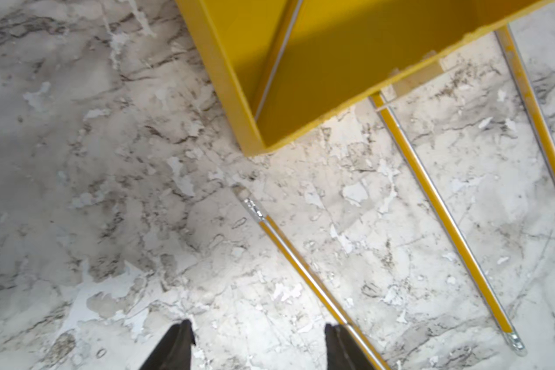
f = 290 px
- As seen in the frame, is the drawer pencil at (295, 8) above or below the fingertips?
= above
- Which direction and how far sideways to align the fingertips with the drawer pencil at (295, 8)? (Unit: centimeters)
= 2.3 right
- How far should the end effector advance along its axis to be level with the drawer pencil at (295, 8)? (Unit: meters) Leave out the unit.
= 0.129
